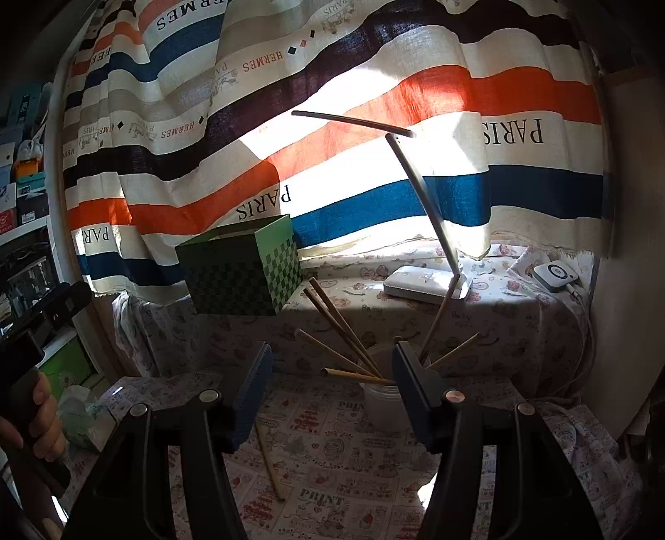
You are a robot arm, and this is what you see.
<question>What depth would a depth sensor at the camera report for pixel [501, 189] (millimetres)?</question>
<answer>312 millimetres.</answer>
<question>Which one is more distant from the lens: pixel [164, 259] or pixel [200, 170]?</question>
<answer>Pixel [164, 259].</answer>
<question>What is the distance between pixel [200, 170] and pixel [427, 402], measured point to point (millimetres)?</question>
<answer>464 millimetres.</answer>
